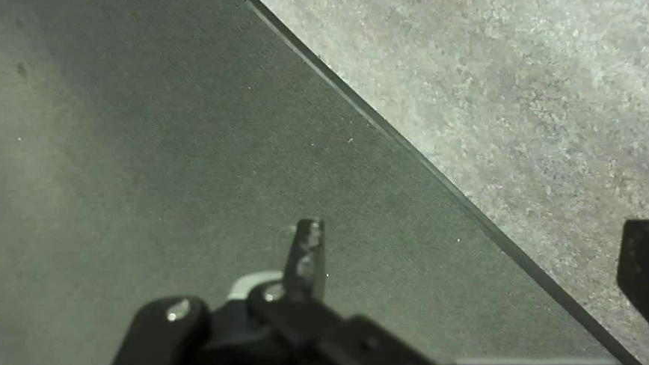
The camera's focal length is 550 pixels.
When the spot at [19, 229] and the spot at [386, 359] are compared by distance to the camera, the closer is the spot at [386, 359].
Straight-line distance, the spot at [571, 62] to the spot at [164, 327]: 1.36 m.
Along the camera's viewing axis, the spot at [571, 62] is 1.27 m out.
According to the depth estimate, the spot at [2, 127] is 2.30 m from the camera.
